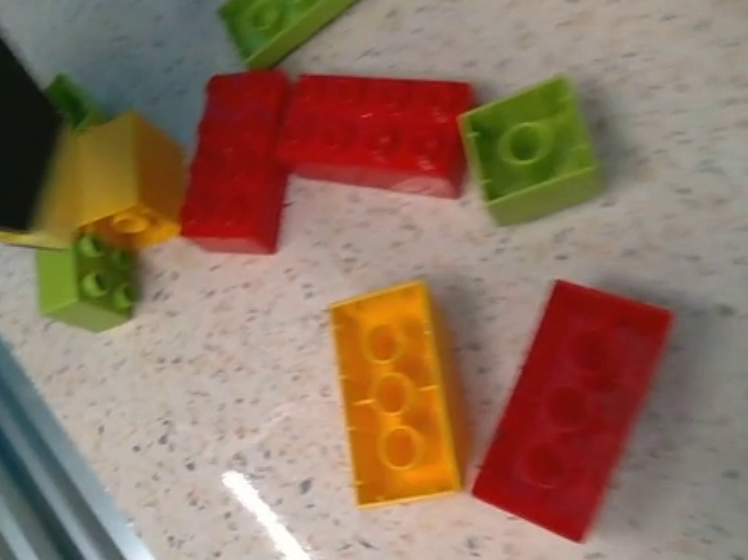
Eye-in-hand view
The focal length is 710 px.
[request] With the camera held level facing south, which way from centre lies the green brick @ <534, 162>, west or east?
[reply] west
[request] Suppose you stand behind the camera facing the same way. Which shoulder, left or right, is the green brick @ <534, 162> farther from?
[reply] left
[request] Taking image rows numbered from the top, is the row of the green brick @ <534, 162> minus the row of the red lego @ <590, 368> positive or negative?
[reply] negative
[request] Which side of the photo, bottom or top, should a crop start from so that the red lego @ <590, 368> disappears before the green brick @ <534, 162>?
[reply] bottom
